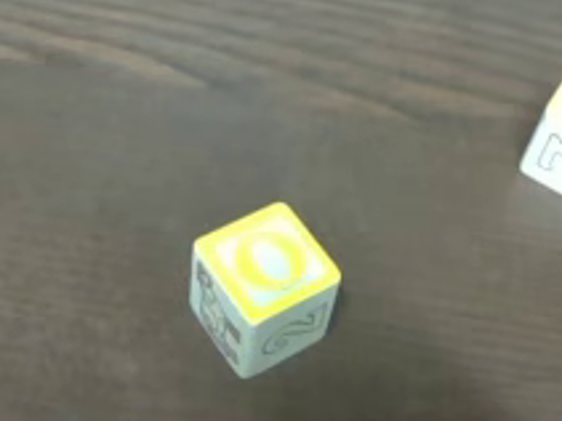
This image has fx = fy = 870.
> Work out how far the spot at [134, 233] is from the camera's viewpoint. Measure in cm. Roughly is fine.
approximately 27 cm
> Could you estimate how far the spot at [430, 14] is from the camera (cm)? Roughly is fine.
approximately 36 cm
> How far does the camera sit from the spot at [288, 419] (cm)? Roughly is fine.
approximately 23 cm
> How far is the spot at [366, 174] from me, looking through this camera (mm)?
approximately 294 mm
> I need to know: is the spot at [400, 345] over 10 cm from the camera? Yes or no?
yes
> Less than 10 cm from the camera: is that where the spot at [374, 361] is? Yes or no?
no
